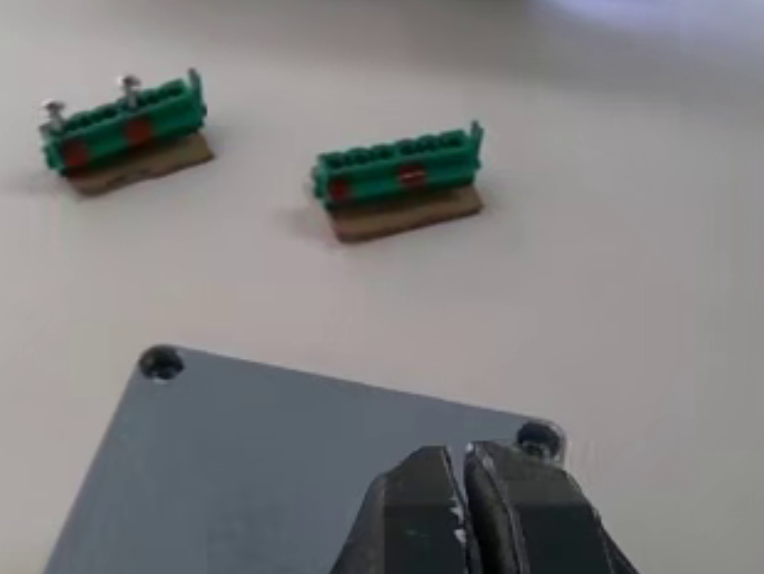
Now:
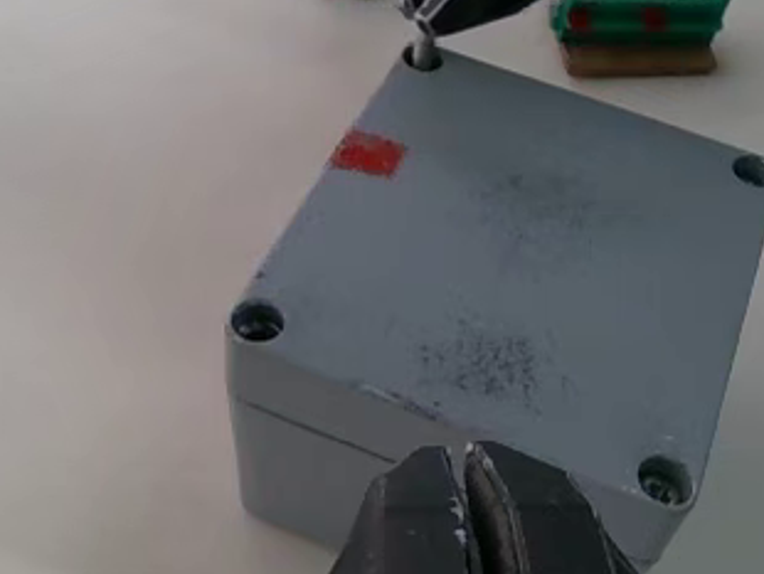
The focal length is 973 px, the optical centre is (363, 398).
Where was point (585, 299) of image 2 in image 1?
hidden
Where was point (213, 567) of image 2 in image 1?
out of view
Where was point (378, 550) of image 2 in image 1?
on the gripper
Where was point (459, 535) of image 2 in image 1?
on the gripper
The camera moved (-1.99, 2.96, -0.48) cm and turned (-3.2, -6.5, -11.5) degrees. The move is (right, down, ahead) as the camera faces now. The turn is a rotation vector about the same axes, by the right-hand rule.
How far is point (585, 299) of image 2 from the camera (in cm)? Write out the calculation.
In image 1: hidden, so can't triangulate
Depth by eye ≈ 13.7 cm
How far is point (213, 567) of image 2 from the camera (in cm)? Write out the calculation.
In image 1: out of view, so can't triangulate
Depth by eye ≈ 15.8 cm
